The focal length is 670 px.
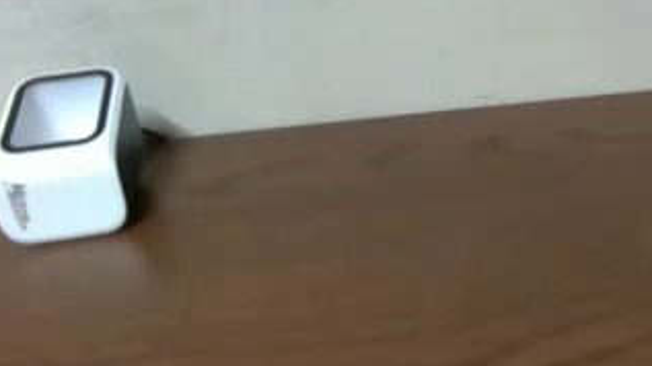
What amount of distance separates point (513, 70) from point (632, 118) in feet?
0.365

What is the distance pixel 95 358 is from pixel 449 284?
0.202 m

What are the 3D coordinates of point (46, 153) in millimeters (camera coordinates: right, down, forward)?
(-183, -19, 473)

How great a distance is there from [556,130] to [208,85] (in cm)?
30.2

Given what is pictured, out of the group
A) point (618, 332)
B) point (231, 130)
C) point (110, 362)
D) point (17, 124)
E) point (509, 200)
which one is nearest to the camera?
point (618, 332)

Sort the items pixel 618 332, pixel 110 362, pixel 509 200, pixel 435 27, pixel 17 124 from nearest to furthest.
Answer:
pixel 618 332
pixel 110 362
pixel 509 200
pixel 17 124
pixel 435 27

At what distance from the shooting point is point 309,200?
0.503 meters

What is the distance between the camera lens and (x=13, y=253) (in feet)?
1.629

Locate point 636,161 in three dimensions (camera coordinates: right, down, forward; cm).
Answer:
(23.6, -1.7, 48.0)

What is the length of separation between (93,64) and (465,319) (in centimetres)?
40.3

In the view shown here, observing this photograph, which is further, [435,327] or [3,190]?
[3,190]

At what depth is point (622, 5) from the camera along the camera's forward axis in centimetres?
54.8

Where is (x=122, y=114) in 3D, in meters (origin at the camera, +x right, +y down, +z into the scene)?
(-0.146, -0.050, 0.517)

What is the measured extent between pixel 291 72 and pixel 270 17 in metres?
0.050

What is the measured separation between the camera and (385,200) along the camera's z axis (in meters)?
0.486

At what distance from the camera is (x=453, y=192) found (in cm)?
48.1

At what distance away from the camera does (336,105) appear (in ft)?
1.996

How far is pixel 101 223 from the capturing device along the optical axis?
49.0 centimetres

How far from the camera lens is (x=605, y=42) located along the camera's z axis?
56.5cm

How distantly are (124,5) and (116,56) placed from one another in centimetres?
4.6

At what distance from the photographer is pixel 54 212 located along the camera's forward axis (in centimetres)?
48.3

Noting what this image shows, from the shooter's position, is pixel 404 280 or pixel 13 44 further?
pixel 13 44

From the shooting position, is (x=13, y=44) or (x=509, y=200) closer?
(x=509, y=200)
